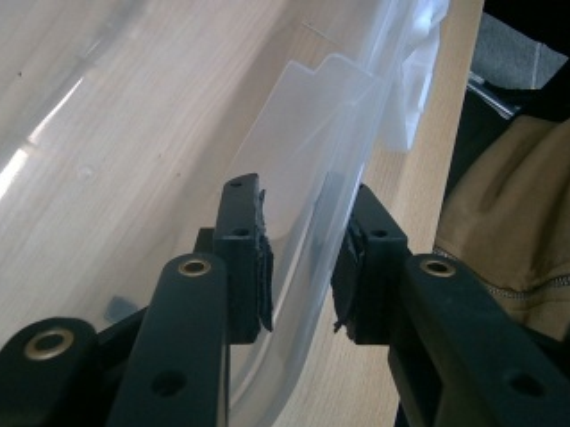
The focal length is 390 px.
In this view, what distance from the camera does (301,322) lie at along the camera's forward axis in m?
0.088

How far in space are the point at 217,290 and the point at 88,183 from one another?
11.8 cm

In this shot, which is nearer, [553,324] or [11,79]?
[11,79]

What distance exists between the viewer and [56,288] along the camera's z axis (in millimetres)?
143

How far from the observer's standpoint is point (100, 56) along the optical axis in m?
0.178

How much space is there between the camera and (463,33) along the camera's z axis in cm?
28.0

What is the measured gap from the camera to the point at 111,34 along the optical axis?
183 mm

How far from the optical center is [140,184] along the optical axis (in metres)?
0.166

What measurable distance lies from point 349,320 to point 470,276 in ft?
0.090

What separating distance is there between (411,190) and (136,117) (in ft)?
0.490

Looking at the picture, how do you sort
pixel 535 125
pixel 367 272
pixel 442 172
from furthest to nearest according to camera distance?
pixel 535 125
pixel 442 172
pixel 367 272

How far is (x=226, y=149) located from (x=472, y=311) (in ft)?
0.474

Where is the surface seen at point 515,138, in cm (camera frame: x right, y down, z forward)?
(19.4, -6.3, 33.6)

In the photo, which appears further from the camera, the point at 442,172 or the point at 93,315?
the point at 442,172

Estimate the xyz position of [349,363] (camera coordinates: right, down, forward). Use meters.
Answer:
(0.029, 0.068, 0.177)

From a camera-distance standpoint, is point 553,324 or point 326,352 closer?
point 326,352

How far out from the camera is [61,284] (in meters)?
0.144

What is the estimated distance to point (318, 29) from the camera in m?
0.232

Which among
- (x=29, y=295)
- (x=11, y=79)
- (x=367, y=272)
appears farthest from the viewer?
(x=11, y=79)

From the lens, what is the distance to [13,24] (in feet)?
0.549

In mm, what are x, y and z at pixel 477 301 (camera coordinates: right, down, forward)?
(32, 15, 66)

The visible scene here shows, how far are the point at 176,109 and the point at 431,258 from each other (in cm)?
14.5

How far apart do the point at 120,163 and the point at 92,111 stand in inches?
1.09
